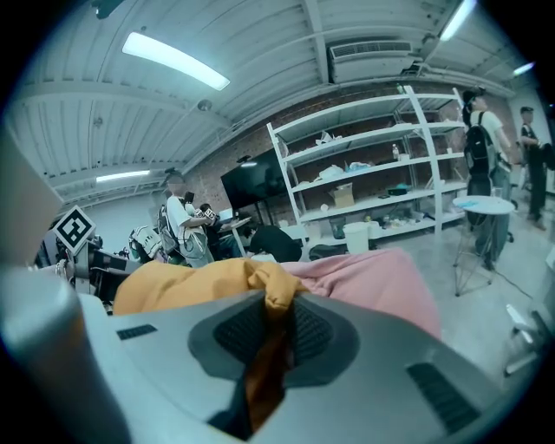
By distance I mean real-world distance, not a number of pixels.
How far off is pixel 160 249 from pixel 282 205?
203.6cm

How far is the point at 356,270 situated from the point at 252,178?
85.76 inches

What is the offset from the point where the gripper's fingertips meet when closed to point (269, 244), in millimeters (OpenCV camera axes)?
(-90, 150, 1246)

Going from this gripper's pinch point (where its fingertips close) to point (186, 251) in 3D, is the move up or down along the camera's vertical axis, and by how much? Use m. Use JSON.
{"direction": "down", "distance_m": 0.171}

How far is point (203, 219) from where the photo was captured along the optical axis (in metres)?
1.115

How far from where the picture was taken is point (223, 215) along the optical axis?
2.649 meters

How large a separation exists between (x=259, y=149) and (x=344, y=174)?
1.679 m

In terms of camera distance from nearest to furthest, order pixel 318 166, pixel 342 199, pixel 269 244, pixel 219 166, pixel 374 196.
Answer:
1. pixel 269 244
2. pixel 342 199
3. pixel 374 196
4. pixel 318 166
5. pixel 219 166

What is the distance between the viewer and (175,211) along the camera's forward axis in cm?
92.5

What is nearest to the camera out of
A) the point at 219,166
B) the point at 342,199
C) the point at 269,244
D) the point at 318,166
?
the point at 269,244

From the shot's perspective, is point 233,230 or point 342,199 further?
point 233,230

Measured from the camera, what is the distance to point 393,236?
156.9 cm

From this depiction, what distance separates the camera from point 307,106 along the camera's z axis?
1.782 meters

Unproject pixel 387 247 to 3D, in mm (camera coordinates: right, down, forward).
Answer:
(1421, 300, 1415)

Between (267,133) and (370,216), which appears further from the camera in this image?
(267,133)

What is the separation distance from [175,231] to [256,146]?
6.979ft

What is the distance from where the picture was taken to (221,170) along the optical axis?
8.963 feet

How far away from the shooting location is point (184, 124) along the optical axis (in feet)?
5.777

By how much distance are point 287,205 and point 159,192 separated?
15.506ft

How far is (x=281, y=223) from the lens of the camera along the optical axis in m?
2.540

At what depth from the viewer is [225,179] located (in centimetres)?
227.3

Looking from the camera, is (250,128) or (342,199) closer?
(342,199)

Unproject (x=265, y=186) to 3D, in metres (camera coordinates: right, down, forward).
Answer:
(-0.207, -0.631, 2.081)

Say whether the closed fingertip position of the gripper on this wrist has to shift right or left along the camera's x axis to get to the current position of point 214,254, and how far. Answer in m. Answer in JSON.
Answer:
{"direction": "left", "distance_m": 0.983}

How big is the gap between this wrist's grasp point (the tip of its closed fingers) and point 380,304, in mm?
132

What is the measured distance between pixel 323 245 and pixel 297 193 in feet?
3.413

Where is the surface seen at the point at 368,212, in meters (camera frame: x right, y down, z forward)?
(1.460, -0.193, 1.892)
